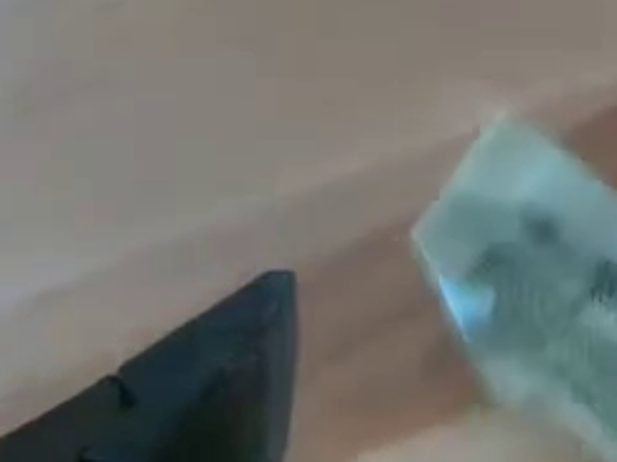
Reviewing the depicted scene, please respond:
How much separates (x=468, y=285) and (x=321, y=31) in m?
0.042

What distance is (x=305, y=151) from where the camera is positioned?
11.1 centimetres

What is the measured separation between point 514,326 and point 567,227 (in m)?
0.017

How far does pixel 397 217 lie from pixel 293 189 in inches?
0.60

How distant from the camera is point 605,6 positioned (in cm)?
10.4

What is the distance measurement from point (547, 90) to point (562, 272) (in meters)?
0.028

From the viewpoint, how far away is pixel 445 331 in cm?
12.2

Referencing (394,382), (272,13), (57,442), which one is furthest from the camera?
(394,382)

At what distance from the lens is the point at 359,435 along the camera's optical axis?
12.9 centimetres

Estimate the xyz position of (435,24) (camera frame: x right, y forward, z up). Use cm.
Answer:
(1.7, 10.5, 2.7)

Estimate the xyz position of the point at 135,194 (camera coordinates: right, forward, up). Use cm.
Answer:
(-2.3, 11.2, 0.5)

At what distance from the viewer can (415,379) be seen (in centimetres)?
12.5

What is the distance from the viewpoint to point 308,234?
116mm

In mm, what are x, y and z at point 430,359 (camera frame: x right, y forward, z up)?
(19, 124, -19)

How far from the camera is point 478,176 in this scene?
0.371 ft

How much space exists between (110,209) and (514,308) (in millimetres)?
59

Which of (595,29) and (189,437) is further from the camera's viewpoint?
(595,29)

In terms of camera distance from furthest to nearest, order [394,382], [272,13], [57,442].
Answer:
1. [394,382]
2. [272,13]
3. [57,442]

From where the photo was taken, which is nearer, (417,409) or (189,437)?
(189,437)

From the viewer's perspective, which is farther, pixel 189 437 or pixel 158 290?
pixel 158 290

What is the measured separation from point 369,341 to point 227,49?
0.155 ft

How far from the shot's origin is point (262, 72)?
0.107 meters

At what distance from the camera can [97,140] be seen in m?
0.110
